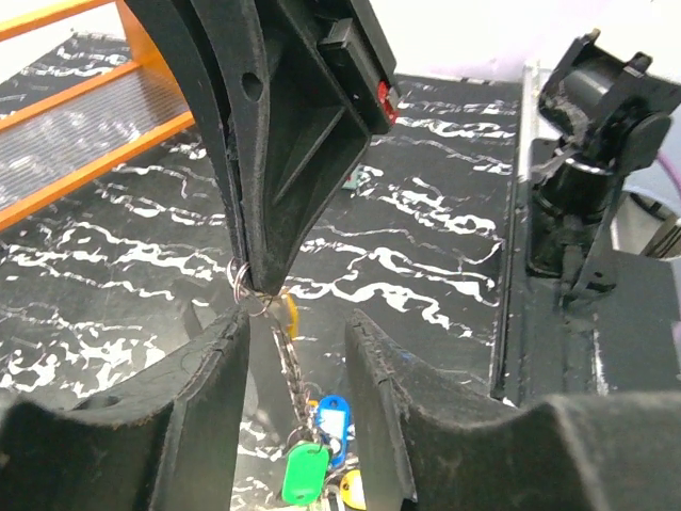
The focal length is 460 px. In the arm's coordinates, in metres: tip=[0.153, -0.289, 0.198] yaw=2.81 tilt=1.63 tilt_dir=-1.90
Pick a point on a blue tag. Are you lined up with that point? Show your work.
Blue tag: at (335, 416)
Going straight down, the gripper lands at: (307, 481)
Gap right in the image ≈ 0.019 m
Gap up in the image ≈ 0.047 m
Image right, in the arm's axes = (cos(yaw), sin(yaw)) = (cos(2.81), sin(2.81)) = (-0.946, 0.326)
Image up, in the arm's axes = (-sin(yaw), cos(yaw)) = (-0.326, -0.946)
Move = gap right × image right + gap up × image up = 0.019 × (-0.946, 0.326) + 0.047 × (-0.326, -0.946) = (-0.033, -0.038) m
Goal = tip + move = (0.153, -0.289) + (-0.033, -0.038) = (0.120, -0.327) m
Length of the move = √((-0.033)² + (-0.038)²) = 0.050 m
Lined up (within 0.02 m)? 0.050 ≥ 0.02, so no
